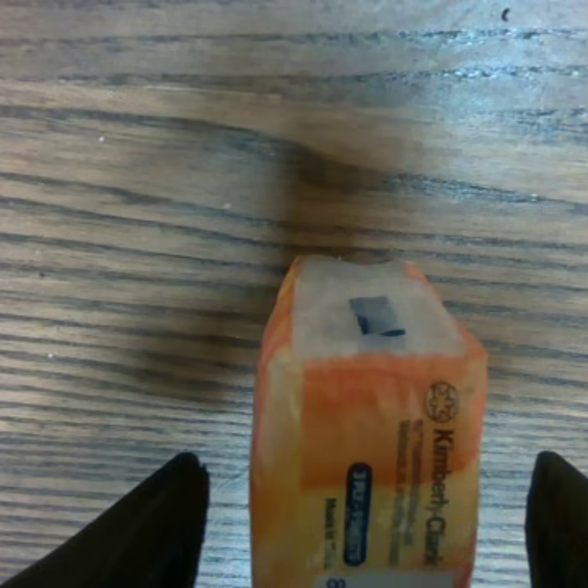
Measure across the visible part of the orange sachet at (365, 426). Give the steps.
Real span ≈ 3.0 cm
Endpoints: (255, 419), (480, 434)
Span in the image = √((480 - 255)² + (434 - 419)²) = 225 px
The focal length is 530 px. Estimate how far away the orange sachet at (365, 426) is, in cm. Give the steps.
Distance = focal length · real span / span in the image = 530 · 3.0 / 225 = 7.1 cm
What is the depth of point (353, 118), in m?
0.097
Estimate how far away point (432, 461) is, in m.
0.067
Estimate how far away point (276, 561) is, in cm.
6.9
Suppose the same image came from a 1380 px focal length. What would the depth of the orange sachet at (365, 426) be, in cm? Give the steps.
Distance = focal length · real span / span in the image = 1380 · 3.0 / 225 = 18.4 cm
